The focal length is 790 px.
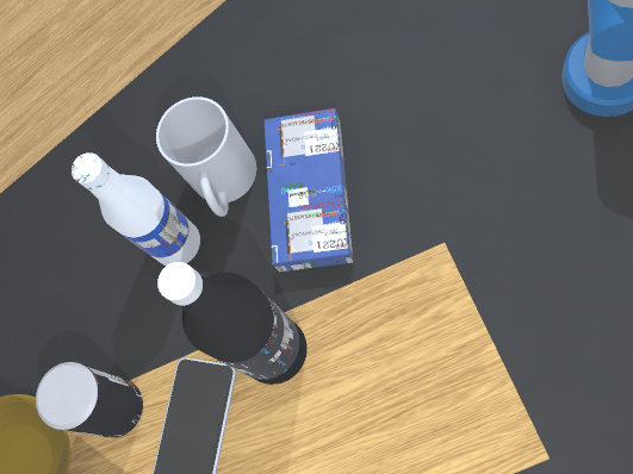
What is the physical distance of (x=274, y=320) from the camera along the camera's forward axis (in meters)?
0.73

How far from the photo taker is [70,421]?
766 mm

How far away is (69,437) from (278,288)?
0.946ft

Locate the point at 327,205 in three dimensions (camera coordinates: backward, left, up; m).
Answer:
(-0.880, -0.012, 0.035)

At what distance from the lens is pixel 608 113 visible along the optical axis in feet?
2.87

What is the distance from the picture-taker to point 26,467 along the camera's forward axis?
0.88 meters

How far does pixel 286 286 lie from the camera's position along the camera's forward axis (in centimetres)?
89.6

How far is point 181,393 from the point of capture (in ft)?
2.86

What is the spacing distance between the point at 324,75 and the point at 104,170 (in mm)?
347

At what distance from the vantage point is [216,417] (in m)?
0.86

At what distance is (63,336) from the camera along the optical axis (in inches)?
36.61

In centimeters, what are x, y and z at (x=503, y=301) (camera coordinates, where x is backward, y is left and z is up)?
(-84.4, -19.8, -6.9)

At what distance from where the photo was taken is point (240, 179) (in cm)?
91.0

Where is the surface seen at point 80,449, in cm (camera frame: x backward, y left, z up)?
(-88.3, 26.4, -23.8)

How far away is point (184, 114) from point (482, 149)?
1.109ft
